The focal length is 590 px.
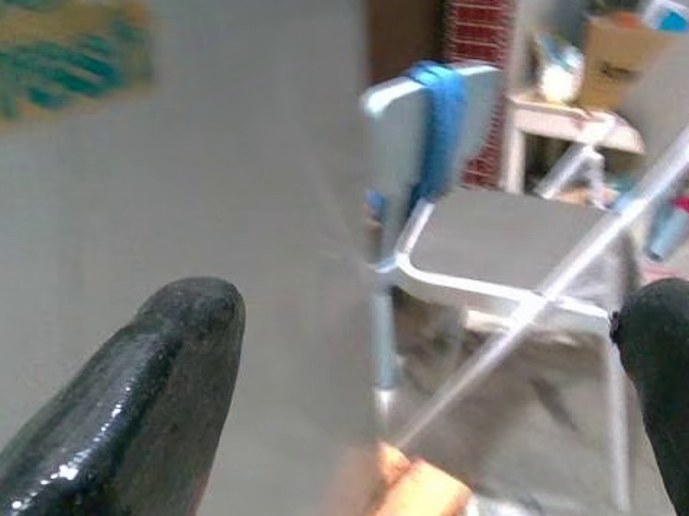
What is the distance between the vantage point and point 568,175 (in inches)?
42.29

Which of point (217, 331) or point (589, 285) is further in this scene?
point (589, 285)

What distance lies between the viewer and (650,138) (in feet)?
2.60

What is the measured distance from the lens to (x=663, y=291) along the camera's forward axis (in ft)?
0.30

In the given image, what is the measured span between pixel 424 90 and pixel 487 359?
44.8cm

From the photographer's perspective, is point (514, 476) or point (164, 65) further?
point (514, 476)

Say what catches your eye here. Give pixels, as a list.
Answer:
- grey folding chair [517,242]

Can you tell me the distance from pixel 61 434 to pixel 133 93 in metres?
0.28

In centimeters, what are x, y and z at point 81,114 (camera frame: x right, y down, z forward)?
(-12.2, -6.7, 28.4)

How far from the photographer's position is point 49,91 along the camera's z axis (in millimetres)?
269

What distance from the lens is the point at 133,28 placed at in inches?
11.73

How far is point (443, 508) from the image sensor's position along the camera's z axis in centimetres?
75.9

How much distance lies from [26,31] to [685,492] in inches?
11.10

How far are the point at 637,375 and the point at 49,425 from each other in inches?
3.35

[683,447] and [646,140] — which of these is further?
[646,140]

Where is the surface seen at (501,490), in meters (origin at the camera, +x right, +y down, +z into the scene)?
(0.267, 0.398, 0.969)

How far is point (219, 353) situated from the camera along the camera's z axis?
0.292ft

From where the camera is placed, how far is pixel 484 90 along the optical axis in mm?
1088
